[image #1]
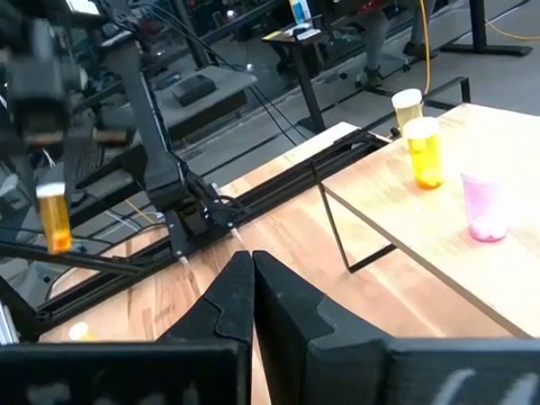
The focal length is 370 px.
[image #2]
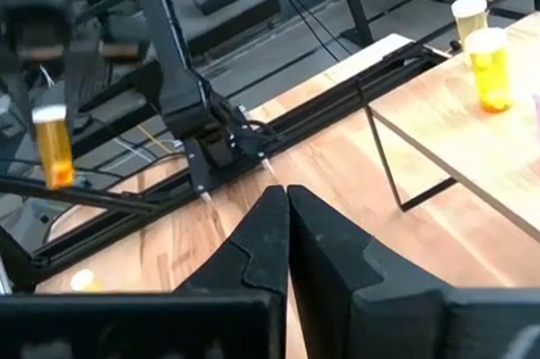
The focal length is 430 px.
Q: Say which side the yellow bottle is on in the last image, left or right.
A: Right.
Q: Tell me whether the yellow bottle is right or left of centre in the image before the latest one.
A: Right.
